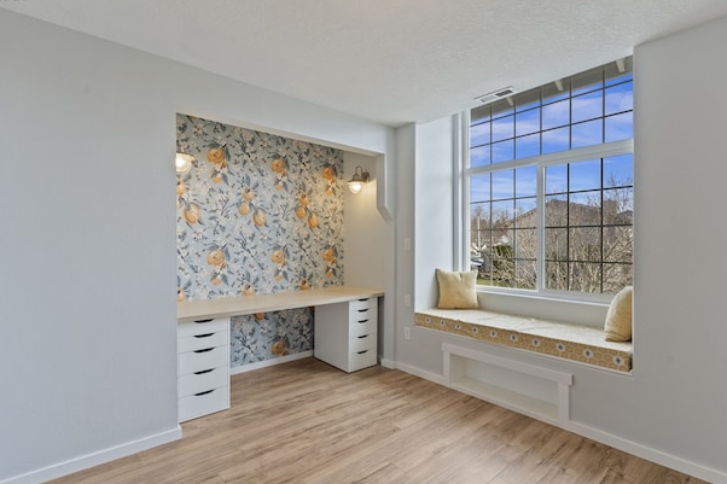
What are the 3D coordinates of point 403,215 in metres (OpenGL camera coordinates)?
(0.41, 0.27, -3.68)

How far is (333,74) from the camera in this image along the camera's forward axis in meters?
2.55

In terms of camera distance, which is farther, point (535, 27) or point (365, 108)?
point (365, 108)

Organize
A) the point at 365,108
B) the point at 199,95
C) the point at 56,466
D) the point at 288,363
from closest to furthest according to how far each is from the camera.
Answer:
1. the point at 56,466
2. the point at 199,95
3. the point at 365,108
4. the point at 288,363

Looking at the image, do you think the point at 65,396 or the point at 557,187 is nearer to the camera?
the point at 65,396

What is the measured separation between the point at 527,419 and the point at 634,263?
133 centimetres

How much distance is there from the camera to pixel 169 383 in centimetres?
237

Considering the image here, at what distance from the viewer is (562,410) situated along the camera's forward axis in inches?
100.0

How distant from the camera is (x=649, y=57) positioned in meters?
2.19

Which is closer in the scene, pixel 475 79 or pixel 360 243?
pixel 475 79

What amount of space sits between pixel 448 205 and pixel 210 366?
2686 mm

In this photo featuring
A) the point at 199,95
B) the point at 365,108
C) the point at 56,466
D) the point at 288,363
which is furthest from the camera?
the point at 288,363

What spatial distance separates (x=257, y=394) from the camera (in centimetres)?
308

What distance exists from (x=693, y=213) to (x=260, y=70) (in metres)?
2.77

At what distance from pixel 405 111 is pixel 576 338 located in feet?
7.44

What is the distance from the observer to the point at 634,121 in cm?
227

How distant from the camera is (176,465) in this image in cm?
210

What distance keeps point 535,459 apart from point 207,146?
3467 millimetres

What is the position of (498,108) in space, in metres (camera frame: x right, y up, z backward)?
(1.33, 1.33, -3.63)

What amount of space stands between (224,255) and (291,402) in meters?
1.48

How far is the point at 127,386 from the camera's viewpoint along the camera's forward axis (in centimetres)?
220

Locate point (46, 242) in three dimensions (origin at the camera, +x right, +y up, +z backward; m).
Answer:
(-1.71, 0.00, -1.96)

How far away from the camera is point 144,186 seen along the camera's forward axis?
2281mm
